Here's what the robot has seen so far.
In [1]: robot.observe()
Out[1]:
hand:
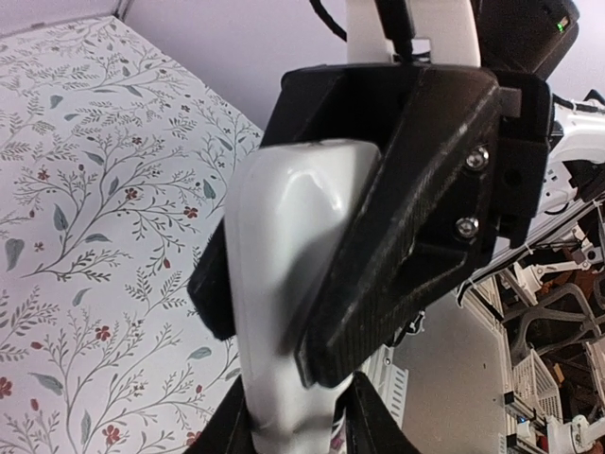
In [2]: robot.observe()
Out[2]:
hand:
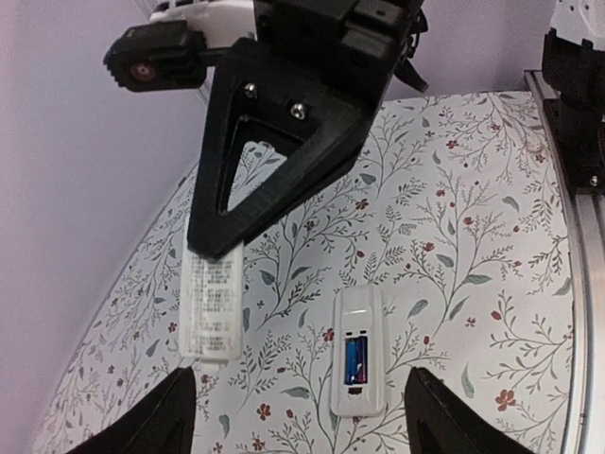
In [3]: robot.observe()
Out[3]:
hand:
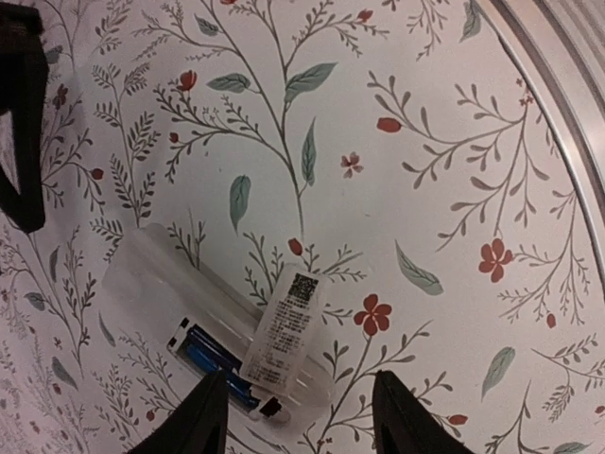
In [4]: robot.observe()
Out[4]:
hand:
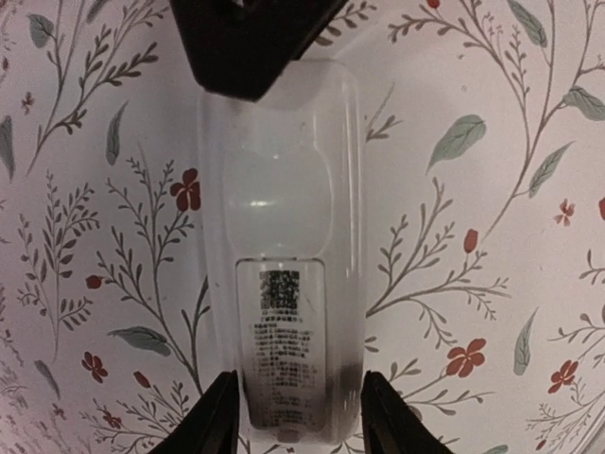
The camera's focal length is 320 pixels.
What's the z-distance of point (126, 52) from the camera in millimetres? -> 102mm
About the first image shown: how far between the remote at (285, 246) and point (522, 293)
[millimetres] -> 1362mm
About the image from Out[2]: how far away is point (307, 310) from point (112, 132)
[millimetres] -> 544mm
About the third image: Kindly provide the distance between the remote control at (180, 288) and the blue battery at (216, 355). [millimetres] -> 34mm
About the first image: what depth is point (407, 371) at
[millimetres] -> 437mm
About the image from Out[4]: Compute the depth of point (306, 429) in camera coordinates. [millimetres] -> 87mm
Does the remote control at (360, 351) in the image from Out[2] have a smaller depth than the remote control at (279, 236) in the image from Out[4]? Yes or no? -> no
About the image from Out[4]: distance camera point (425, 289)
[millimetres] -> 106mm
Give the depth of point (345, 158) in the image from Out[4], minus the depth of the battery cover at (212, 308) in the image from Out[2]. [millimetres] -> -26mm
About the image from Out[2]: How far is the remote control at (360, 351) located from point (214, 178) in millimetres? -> 222mm
